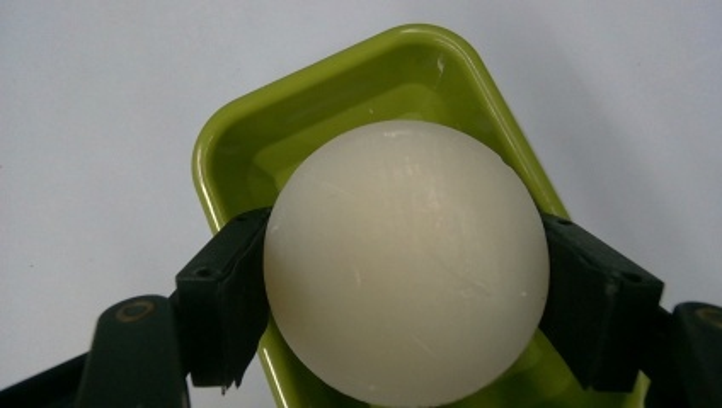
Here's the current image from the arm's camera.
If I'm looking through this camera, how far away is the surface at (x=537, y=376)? 115 millimetres
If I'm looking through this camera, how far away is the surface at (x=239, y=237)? 79 millimetres
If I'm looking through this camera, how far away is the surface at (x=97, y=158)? 152 millimetres
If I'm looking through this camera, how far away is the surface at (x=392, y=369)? 72 millimetres
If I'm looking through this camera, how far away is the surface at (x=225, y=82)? 153 millimetres
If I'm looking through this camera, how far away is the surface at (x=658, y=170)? 134 millimetres
